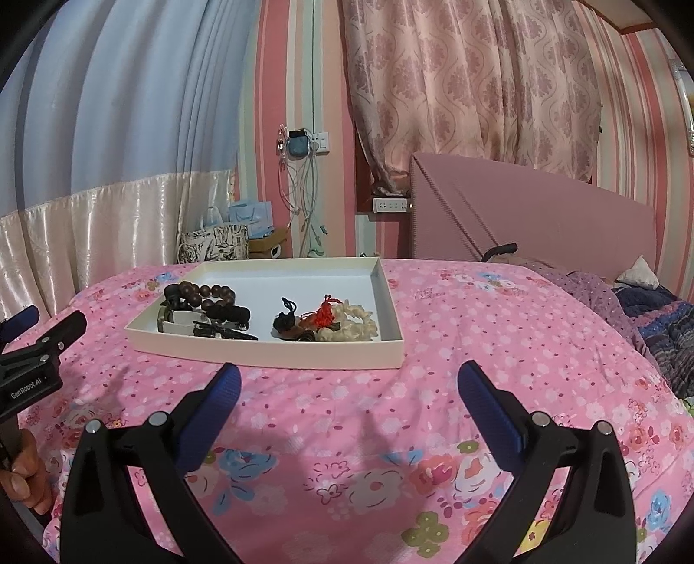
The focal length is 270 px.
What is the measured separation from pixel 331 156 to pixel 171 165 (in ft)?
2.188

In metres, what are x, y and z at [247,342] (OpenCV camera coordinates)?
(-0.095, 0.054, 0.236)

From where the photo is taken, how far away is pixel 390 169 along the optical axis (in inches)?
41.76

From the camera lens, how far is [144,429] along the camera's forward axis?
0.050 meters

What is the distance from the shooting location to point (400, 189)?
1.092 m

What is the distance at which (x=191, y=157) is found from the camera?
695 mm

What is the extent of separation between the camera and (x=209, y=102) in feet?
2.414

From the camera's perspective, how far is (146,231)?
585 millimetres

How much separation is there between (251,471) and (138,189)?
2.500 feet

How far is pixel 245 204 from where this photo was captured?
1.080 m

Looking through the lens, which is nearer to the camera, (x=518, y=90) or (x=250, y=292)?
(x=250, y=292)

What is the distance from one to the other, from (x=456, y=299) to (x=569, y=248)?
1.138 m

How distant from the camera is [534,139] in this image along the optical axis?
3.008 feet

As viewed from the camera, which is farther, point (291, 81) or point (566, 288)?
point (291, 81)

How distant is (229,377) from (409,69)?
1209mm

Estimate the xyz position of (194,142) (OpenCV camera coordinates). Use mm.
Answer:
(-520, -483, 699)

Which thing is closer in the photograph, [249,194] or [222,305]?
[222,305]

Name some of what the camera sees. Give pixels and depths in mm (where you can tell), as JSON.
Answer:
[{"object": "white strap", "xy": [182, 319], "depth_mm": 286}, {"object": "cream bead bracelet", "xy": [354, 324]}, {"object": "pink bedspread", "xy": [499, 330], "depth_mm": 285}, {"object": "shallow white tray", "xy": [278, 357], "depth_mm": 242}, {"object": "black hair clip", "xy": [224, 332], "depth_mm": 254}, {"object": "dark wooden bead bracelet", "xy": [202, 294]}]
